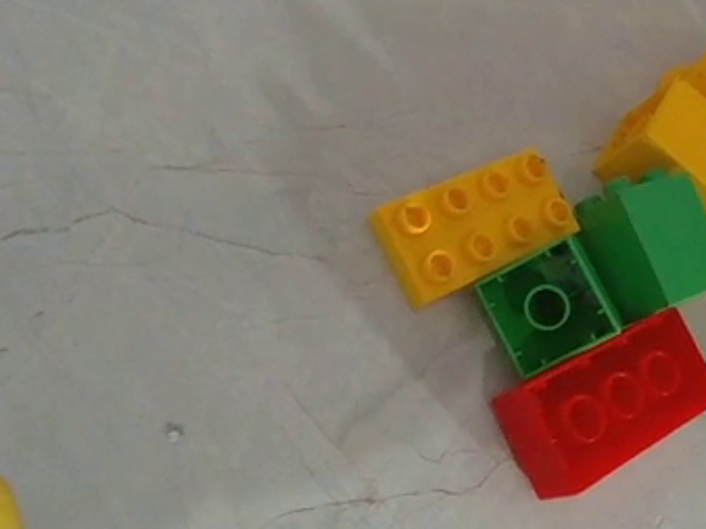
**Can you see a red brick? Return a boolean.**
true

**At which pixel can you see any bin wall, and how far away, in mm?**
not visible

